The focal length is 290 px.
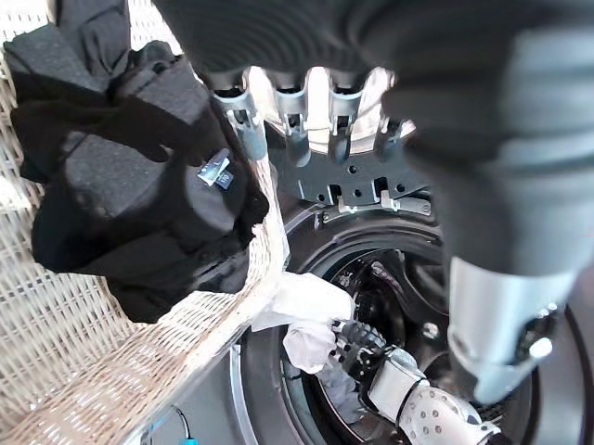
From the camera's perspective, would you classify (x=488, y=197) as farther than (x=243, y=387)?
No

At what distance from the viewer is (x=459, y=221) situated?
0.066m

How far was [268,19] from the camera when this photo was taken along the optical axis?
0.204 ft

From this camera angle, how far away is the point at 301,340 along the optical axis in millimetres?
413

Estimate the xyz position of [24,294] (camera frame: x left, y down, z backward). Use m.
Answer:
(0.193, 0.040, -0.201)

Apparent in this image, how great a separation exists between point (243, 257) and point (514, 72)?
0.269 m

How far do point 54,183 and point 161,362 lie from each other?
169 mm

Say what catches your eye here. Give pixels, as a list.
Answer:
- black clothes [130, 186]

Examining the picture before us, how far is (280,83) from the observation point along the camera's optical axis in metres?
0.120

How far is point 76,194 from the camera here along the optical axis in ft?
0.597

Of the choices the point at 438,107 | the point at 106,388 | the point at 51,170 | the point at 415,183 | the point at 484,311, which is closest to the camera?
the point at 438,107

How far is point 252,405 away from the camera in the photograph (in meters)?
0.438

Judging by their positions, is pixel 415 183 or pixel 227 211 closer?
pixel 227 211

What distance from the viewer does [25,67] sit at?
0.553 feet

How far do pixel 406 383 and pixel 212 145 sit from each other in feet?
0.983

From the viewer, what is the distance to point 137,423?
221 millimetres

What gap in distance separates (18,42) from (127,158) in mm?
83

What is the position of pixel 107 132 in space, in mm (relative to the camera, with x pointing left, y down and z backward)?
(120, -64, -179)
